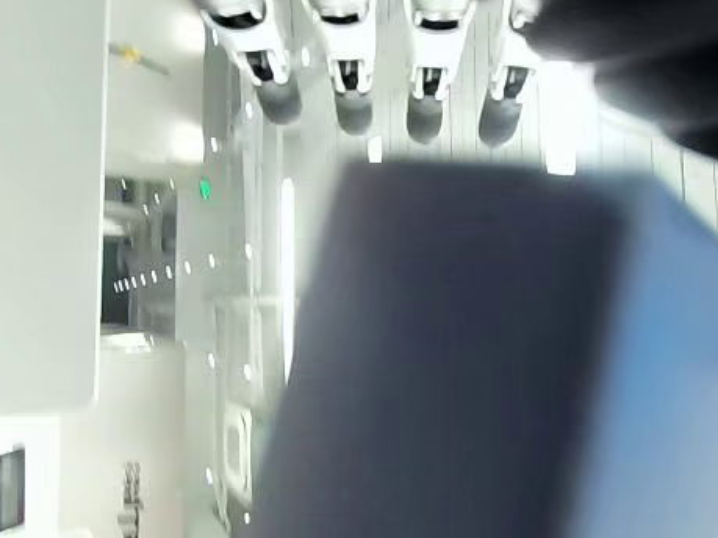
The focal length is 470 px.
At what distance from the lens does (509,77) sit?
157mm

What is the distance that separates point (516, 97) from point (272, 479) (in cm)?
15.4

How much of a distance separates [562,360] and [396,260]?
0.022 m

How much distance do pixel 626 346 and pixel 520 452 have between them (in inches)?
0.67

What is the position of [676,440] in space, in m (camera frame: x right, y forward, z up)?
(0.041, 0.057, -0.022)

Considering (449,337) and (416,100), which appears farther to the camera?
(416,100)

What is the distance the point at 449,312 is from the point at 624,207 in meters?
0.022

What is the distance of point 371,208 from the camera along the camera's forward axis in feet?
0.198

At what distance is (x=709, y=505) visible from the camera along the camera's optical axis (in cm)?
6.7

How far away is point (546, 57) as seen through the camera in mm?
47

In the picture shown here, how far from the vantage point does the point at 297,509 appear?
0.213ft

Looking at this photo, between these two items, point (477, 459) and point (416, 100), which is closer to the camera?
point (477, 459)

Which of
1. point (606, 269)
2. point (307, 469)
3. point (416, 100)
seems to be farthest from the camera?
point (416, 100)

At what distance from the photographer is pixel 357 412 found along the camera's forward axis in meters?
0.060

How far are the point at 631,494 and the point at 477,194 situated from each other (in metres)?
0.039

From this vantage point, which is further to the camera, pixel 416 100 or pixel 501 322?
pixel 416 100

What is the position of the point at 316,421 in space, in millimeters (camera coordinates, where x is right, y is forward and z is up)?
(-5, 63, -20)

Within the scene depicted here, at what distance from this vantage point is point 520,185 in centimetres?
5.0

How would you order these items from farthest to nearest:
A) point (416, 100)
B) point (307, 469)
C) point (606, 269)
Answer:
1. point (416, 100)
2. point (307, 469)
3. point (606, 269)

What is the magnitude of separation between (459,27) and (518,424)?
5.10 inches

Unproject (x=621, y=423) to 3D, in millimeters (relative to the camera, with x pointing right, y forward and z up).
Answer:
(29, 50, -17)

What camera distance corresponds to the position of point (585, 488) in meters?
0.048

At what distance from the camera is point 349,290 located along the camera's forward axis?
6.1 centimetres
